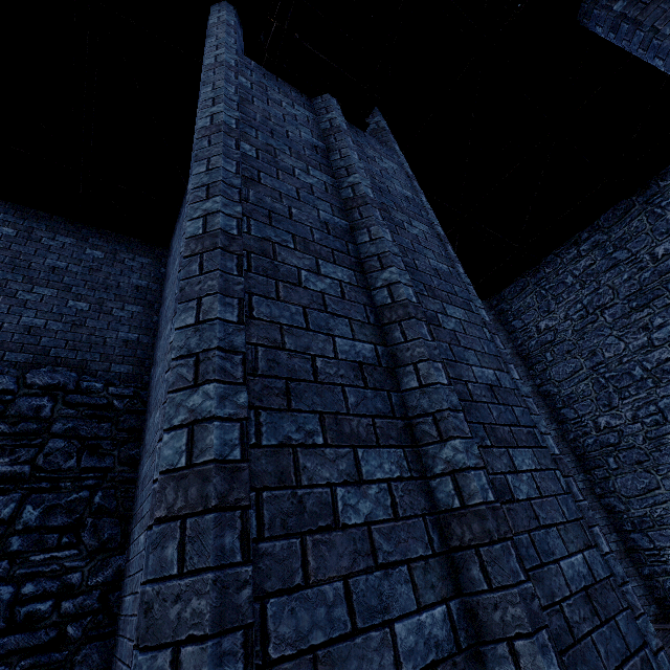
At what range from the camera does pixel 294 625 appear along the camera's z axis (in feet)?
4.11

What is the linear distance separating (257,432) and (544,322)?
40.8ft

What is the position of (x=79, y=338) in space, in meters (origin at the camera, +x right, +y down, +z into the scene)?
(-4.87, 0.07, 6.38)

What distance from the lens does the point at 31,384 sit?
5.33m

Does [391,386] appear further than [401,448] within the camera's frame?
Yes

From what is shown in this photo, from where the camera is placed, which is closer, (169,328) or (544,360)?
(169,328)

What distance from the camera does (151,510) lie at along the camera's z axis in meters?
1.45

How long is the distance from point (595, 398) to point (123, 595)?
39.0 ft

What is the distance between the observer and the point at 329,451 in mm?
1747

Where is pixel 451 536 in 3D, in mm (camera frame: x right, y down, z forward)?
(639, 1103, 1834)

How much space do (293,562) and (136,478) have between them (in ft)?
17.1

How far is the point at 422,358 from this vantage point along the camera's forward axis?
7.89 ft

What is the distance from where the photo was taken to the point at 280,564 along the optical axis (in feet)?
4.39

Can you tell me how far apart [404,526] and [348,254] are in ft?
6.90

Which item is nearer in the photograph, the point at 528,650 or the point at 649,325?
the point at 528,650

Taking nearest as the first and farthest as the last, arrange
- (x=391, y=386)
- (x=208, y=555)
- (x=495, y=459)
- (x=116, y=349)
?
(x=208, y=555)
(x=391, y=386)
(x=495, y=459)
(x=116, y=349)

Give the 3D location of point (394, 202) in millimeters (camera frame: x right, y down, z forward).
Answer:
(766, -1716, 4340)

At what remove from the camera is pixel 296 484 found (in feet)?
5.11

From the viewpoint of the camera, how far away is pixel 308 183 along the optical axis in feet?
10.9

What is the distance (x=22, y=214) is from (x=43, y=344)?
10.8 feet

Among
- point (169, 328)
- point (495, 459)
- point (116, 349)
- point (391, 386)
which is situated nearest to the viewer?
point (391, 386)

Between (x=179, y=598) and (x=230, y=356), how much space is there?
0.99m

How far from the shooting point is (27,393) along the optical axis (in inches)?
207
